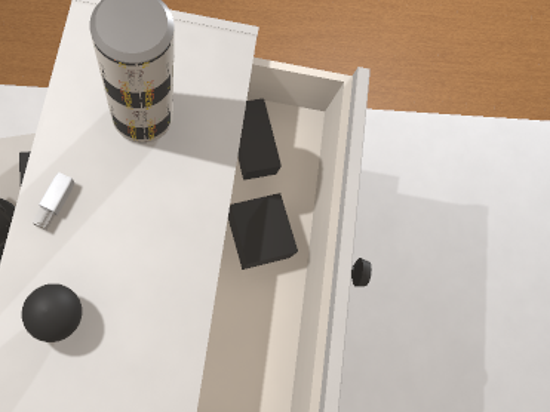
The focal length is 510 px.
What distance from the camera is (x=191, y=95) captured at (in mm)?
454

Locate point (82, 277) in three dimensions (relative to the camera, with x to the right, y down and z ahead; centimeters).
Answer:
(-15.5, 5.8, 39.1)

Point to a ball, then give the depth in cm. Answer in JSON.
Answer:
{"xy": [51, 313], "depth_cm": 34.0}

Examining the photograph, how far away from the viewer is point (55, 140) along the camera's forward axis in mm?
418

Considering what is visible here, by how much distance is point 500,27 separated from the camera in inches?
88.77

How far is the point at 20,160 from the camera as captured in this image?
0.845 m

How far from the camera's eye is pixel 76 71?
17.26 inches

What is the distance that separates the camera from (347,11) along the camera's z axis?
213.5cm

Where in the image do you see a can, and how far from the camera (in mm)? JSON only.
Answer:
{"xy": [135, 62], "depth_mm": 311}

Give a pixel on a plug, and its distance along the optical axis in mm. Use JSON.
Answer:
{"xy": [54, 200], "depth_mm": 389}

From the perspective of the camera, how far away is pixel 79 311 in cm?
35.8

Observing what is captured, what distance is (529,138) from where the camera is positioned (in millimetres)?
1098

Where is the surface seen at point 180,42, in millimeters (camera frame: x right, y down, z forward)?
(-89, -151, 466)

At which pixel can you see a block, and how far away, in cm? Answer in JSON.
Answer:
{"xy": [257, 143], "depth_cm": 52.6}
